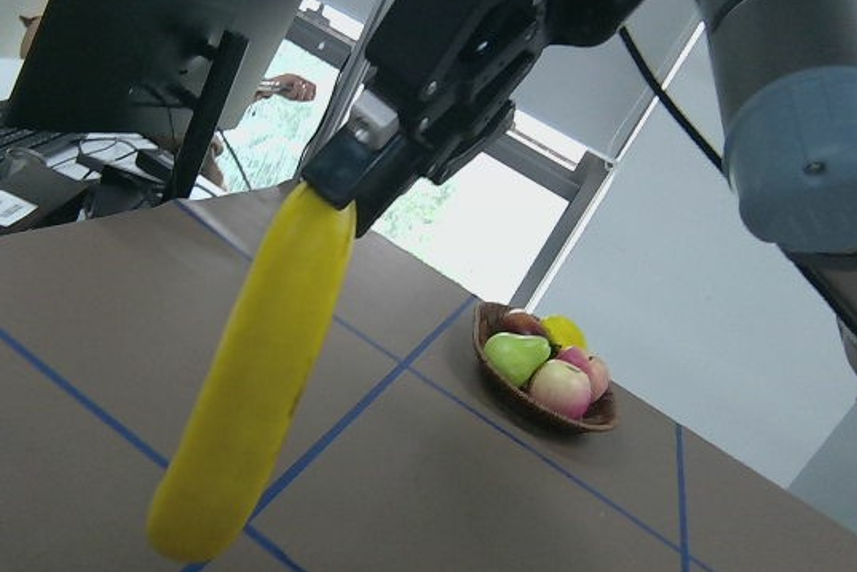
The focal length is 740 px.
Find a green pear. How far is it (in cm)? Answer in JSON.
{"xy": [516, 355], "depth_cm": 95.0}
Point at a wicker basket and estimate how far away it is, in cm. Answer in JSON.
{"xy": [600, 419], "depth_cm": 95.8}
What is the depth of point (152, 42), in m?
0.977
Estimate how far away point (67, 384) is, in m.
0.592
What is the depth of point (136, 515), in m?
0.516
